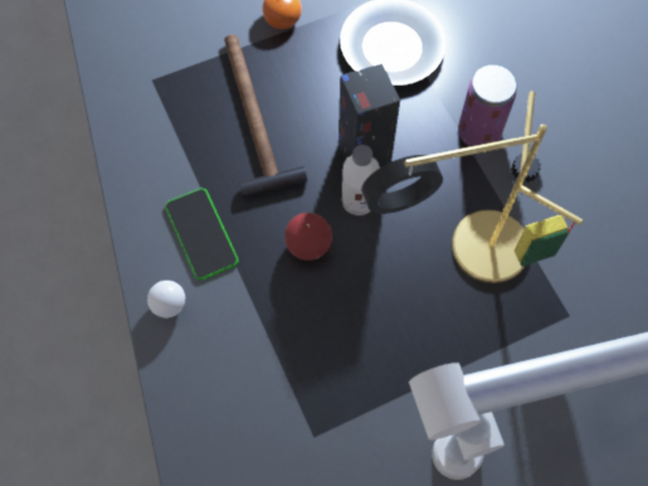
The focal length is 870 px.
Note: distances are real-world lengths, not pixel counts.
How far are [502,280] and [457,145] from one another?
0.852 feet

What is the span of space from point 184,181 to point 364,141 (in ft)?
1.047

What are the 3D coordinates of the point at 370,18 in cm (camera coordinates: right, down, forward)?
(8.5, -41.2, 158.8)

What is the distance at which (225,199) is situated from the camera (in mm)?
1453

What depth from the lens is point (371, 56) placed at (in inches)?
61.55

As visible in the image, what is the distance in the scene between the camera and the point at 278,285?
1.393 m

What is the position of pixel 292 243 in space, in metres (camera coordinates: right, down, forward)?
(-0.049, 0.001, 1.362)

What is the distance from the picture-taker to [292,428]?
4.275 feet

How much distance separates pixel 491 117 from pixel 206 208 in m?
0.487

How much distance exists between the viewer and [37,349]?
2.073 m

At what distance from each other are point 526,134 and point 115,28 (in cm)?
80.5

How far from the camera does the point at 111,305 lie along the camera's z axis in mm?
2116

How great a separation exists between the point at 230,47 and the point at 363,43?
0.781 feet

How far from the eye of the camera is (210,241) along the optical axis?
141.4 centimetres

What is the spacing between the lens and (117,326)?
2.094m

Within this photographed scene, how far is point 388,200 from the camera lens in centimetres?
113.4

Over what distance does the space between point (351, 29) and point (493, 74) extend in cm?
31.8

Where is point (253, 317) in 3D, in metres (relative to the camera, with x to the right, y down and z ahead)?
(-0.110, 0.117, 1.372)
